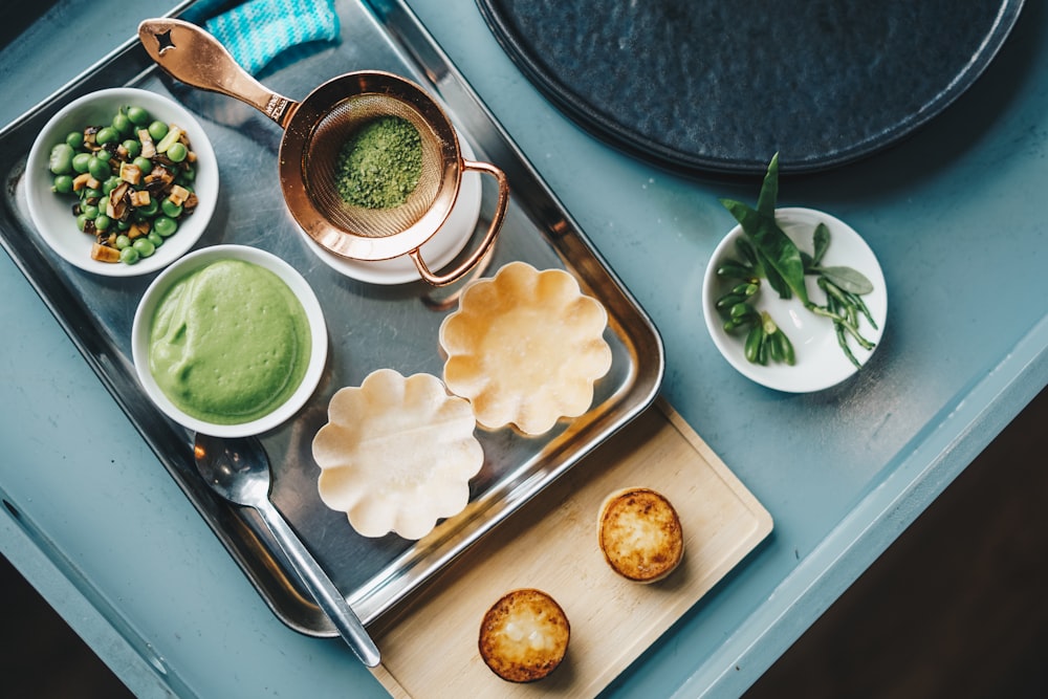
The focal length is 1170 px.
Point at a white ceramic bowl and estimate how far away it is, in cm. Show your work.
Pixel: (198, 264)
Endpoints: (135, 317), (326, 358)
Size in pixels = √((326 - 135)² + (358 - 317)²) = 195 px
Physical size ≈ 9.1 cm
Distance from the camera = focal length · physical size / size in pixels = 1170 · 9.1 / 195 = 54.6 cm
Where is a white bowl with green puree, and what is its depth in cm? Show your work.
Pixel: (230, 342)
Endpoints: (131, 342), (326, 340)
Size in pixels = √((326 - 131)² + (342 - 340)²) = 195 px
Physical size ≈ 9.1 cm
Distance from the camera = focal length · physical size / size in pixels = 1170 · 9.1 / 195 = 54.6 cm
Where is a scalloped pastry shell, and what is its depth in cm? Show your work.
Pixel: (396, 455)
Endpoints: (344, 511), (451, 396)
Size in pixels = √((451 - 344)² + (511 - 396)²) = 157 px
Physical size ≈ 7.4 cm
Distance from the camera = focal length · physical size / size in pixels = 1170 · 7.4 / 157 = 55.1 cm
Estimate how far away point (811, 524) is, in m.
0.585
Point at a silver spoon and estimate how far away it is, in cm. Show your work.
Pixel: (253, 490)
Endpoints: (200, 434), (376, 664)
Size in pixels = √((376 - 200)² + (664 - 434)²) = 290 px
Physical size ≈ 13.6 cm
Distance from the camera = focal length · physical size / size in pixels = 1170 · 13.6 / 290 = 54.9 cm
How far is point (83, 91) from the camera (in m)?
0.554
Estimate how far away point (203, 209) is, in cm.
55.4
